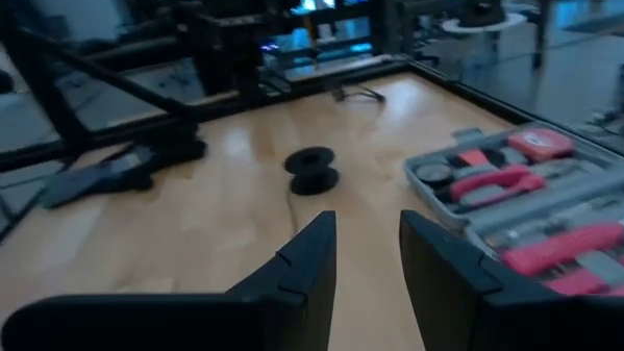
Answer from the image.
1. Sideways distance, fingertips to the small black spool at (x=306, y=164)?
a) right: 5.1 cm
b) left: 5.1 cm
b)
2. Teleop check — nudging the hand 10 cm forward, would it still be short of the small black spool at (x=306, y=164)?
a) No
b) Yes
b)
